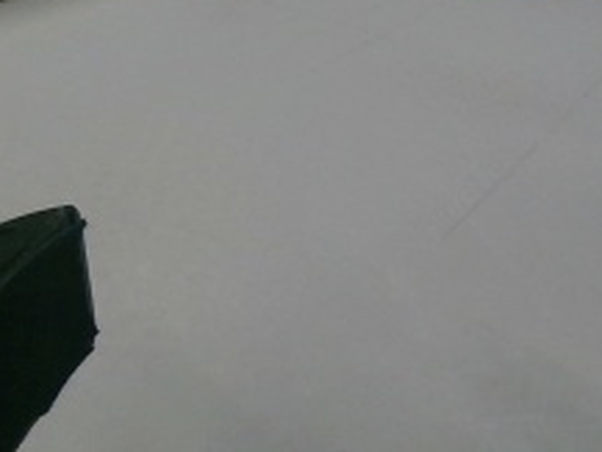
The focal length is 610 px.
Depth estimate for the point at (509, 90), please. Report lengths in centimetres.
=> It's 28.9 centimetres away.
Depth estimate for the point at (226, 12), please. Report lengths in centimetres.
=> It's 37.6 centimetres away.
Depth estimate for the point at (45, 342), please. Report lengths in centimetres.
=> It's 8.0 centimetres away.
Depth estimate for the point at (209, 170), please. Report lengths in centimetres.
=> It's 24.1 centimetres away.
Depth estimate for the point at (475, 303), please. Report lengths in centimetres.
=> It's 18.3 centimetres away.
